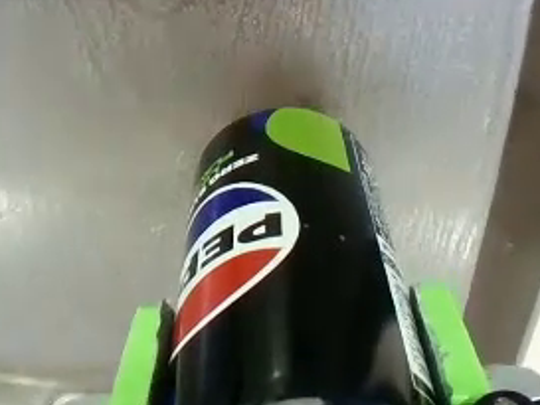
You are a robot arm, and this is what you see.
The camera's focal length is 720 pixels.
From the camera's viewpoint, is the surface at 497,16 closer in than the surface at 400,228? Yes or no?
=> yes
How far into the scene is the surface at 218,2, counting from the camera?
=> 0.203 metres
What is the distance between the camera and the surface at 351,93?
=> 0.219 metres
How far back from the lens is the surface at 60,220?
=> 0.248 metres
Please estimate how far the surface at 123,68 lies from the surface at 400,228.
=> 0.109 metres
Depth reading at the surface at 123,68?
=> 0.215 metres
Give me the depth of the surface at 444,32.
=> 0.208 metres
